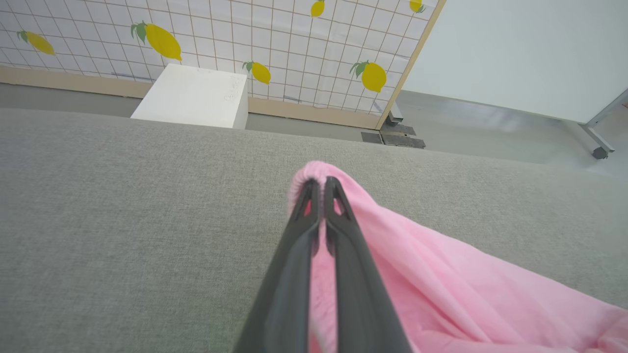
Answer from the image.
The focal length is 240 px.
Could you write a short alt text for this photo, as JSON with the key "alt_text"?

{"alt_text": "A dark gripper reaches toward pink fabric on a grey surface, with a lemon-patterned panel behind."}

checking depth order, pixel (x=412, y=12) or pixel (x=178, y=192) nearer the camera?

pixel (x=178, y=192)

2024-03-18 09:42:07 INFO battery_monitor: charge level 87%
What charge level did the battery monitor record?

The battery monitor recorded a charge level of 87%.

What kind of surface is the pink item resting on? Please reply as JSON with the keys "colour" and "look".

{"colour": "grey", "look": "flat, fabric-like surface"}

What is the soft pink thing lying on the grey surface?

A piece of pink cloth

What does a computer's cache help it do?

Get frequently used data faster

